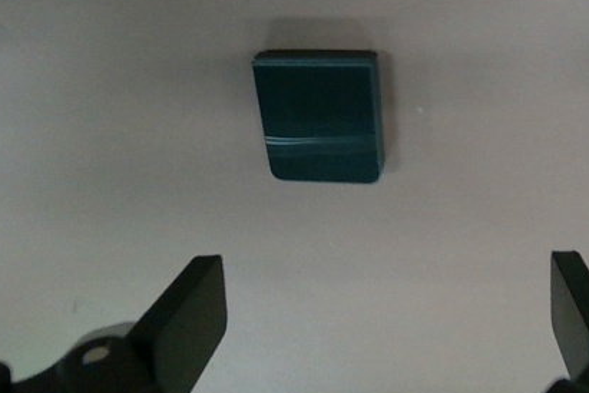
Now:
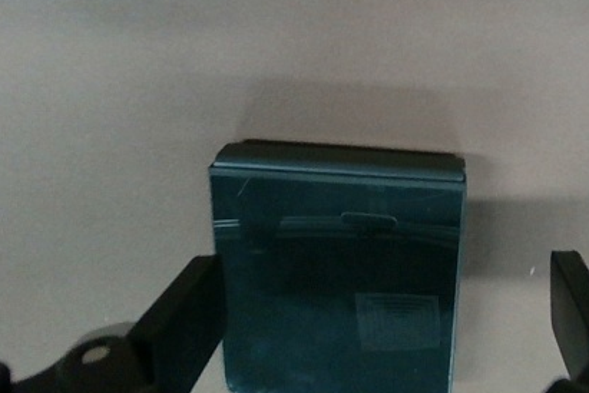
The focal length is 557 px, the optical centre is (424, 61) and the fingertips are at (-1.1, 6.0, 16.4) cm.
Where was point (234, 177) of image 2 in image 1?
[271, 66]
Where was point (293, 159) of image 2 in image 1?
[311, 58]
